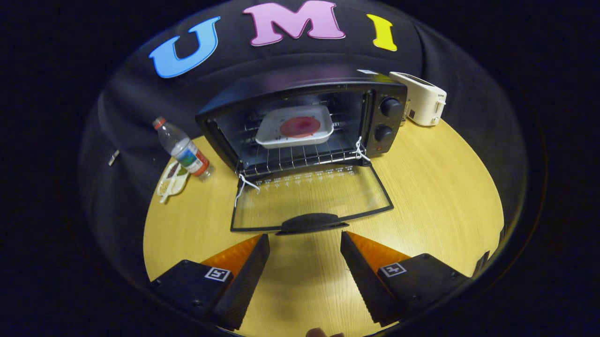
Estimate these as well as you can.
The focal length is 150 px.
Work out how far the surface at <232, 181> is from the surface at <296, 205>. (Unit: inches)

About 6.9 in.

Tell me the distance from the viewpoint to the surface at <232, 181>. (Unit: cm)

Maybe 32.6 cm.

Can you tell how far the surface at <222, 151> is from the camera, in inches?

Its depth is about 8.8 in.

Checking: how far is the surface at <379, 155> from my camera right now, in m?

Its depth is about 0.316 m.

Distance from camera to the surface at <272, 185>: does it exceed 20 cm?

Yes

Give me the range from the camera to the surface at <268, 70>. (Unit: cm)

Close to 42.0 cm.

